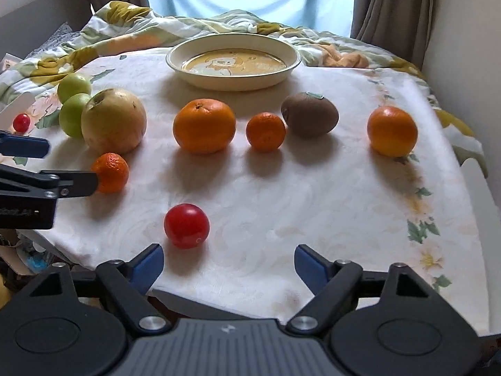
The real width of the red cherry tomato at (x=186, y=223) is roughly 3 cm.
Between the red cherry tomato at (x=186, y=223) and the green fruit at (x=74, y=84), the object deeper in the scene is the green fruit.
